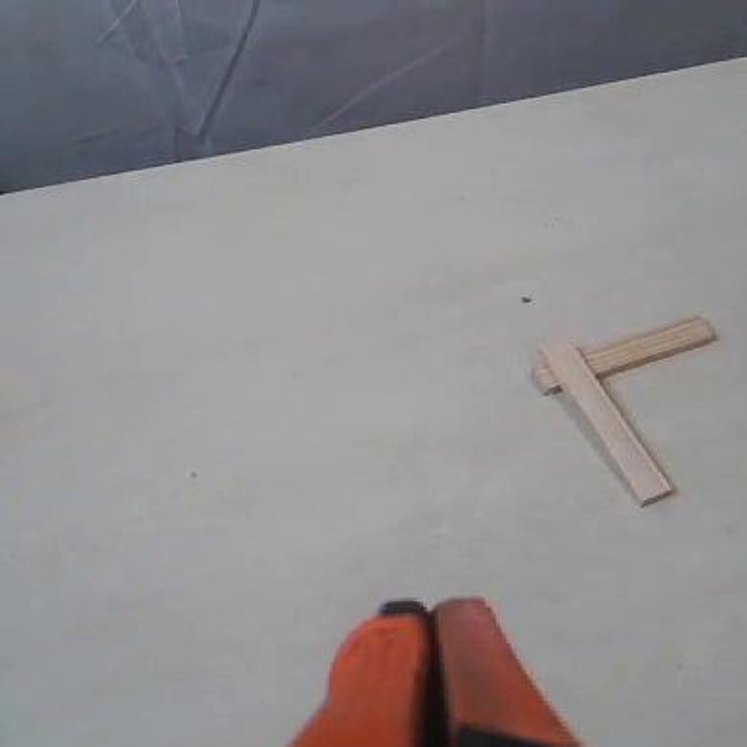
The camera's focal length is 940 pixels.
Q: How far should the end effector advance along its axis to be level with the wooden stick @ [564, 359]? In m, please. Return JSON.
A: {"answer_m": 0.414}
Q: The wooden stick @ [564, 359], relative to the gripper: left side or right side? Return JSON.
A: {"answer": "right"}
